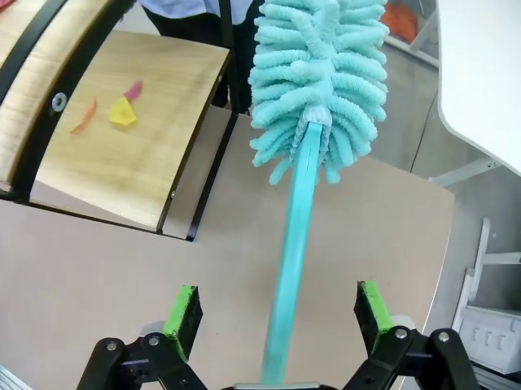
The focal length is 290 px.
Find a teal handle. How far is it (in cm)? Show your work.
Position in the image: (306, 162)
Endpoints: (282, 252), (304, 255)
Span in the image = sqrt((304 - 282)^2 + (255 - 252)^2) = 22 px
Real span ≈ 1.1 cm
Depth = focal length * real span / span in the image = 290 * 1.1 / 22 = 14.5 cm
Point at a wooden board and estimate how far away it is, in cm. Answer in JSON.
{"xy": [120, 170], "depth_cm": 25.7}
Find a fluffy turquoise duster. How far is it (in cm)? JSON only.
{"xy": [319, 72], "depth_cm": 14.1}
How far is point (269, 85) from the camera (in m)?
0.155
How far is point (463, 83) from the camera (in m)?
0.485
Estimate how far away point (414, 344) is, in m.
0.089
